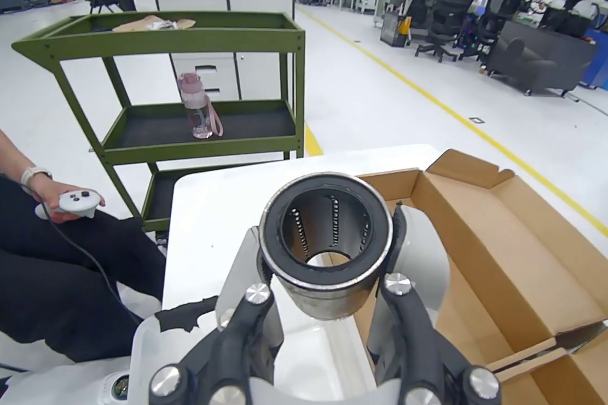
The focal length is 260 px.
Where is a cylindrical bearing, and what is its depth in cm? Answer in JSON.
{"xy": [325, 283], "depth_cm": 9.7}
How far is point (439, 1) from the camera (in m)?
3.03
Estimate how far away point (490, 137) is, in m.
2.02
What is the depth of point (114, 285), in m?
0.55
